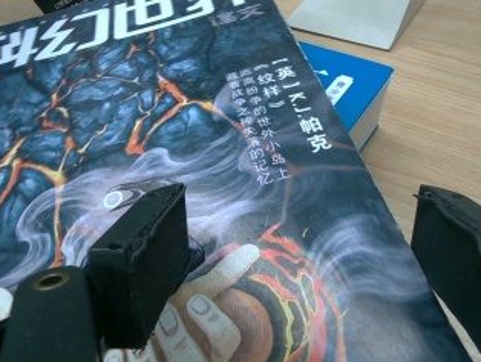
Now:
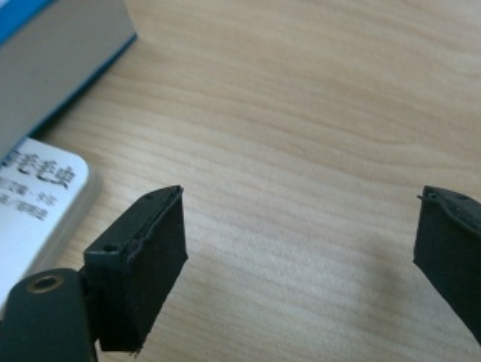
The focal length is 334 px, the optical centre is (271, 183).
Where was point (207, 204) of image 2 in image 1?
hidden
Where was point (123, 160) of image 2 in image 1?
hidden
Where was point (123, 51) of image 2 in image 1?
[367, 140]
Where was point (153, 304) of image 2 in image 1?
on the gripper
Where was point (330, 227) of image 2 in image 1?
out of view
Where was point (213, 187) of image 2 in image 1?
out of view
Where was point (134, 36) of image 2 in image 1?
[376, 125]
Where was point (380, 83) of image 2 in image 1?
out of view
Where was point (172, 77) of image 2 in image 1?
[419, 170]
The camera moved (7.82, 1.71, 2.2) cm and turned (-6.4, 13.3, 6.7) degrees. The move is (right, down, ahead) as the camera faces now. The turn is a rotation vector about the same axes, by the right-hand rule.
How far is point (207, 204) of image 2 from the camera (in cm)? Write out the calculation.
Same point in image 1: hidden, so can't triangulate
Estimated depth ≈ 12.8 cm
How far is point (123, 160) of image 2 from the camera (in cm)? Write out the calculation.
Same point in image 1: hidden, so can't triangulate
Estimated depth ≈ 13.7 cm
